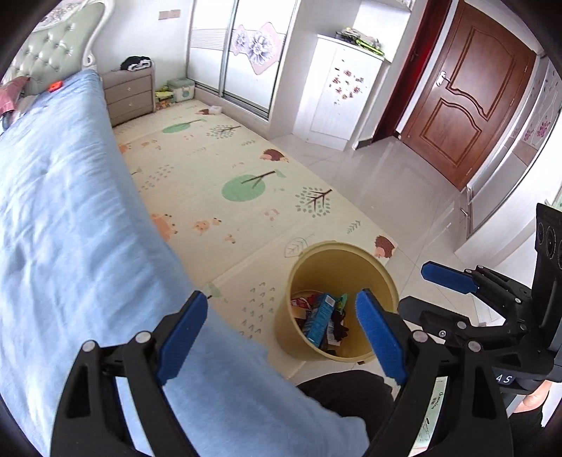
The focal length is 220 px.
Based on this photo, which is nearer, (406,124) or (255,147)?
(255,147)

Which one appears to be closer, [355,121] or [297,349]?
[297,349]

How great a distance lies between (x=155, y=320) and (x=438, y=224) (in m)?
1.58

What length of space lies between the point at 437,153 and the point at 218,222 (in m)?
2.22

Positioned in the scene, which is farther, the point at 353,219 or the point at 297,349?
the point at 353,219

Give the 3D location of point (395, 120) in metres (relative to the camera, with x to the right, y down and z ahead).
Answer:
(1.150, -1.170, 1.732)

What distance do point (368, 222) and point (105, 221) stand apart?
3.378ft

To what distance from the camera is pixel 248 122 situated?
1.29m

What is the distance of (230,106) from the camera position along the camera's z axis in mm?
1315

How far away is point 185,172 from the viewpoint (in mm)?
932

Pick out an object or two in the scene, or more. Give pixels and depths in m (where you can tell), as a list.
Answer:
- blue bedspread (70, 225)
- play mat (225, 169): 0.998 m
- blue carton (320, 318): 0.565 m
- yellow trash bin (381, 281): 0.500 m
- brown wooden door (467, 102)
- white cabinet (339, 91): 1.038 m

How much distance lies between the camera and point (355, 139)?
135.9cm

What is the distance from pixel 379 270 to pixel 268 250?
0.41m

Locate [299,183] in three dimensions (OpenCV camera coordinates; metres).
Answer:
(0.085, -0.260, 1.047)

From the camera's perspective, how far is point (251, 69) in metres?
1.06

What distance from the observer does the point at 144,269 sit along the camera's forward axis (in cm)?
13.7

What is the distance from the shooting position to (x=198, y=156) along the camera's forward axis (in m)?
1.02

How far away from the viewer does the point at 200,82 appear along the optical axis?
4.657 ft
